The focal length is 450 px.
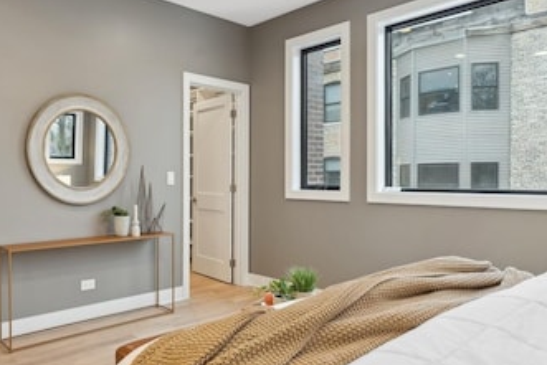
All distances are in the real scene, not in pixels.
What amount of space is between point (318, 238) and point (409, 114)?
131 cm

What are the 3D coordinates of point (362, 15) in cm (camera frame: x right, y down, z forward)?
(70, -140, 408)

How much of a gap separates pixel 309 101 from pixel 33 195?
2.78m

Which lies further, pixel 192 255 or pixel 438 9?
pixel 192 255

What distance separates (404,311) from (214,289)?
3.60 metres

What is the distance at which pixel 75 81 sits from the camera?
333 centimetres

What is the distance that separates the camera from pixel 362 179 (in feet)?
13.3

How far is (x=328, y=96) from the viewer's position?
4513 mm

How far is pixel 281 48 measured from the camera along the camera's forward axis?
15.3 feet

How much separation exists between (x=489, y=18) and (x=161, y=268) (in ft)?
10.6

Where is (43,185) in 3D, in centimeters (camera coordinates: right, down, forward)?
(-173, 2, 310)

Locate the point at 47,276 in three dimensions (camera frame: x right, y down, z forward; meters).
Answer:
(-1.74, 0.73, 3.14)

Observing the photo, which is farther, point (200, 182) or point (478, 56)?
point (200, 182)

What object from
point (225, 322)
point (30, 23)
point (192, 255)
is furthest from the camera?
point (192, 255)

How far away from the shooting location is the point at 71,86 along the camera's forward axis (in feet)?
10.9

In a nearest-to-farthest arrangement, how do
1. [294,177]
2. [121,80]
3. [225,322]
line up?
[225,322] → [121,80] → [294,177]

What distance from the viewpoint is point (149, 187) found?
3.86 meters

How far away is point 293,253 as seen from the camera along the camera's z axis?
4517mm

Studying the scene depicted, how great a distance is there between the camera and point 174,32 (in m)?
4.11

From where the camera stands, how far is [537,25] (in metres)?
3.50

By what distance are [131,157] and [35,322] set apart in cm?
155

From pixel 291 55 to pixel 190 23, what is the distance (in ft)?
3.40

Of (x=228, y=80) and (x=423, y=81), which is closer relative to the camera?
(x=423, y=81)
